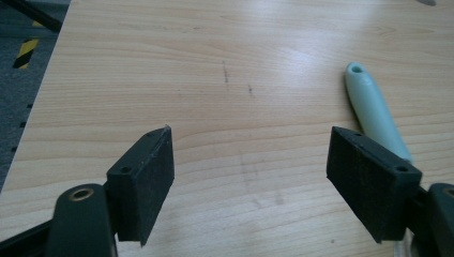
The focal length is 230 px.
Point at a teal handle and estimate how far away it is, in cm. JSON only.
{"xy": [379, 126], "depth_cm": 18.1}
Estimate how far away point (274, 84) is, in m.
0.223
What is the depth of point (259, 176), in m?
0.167
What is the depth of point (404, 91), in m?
0.255
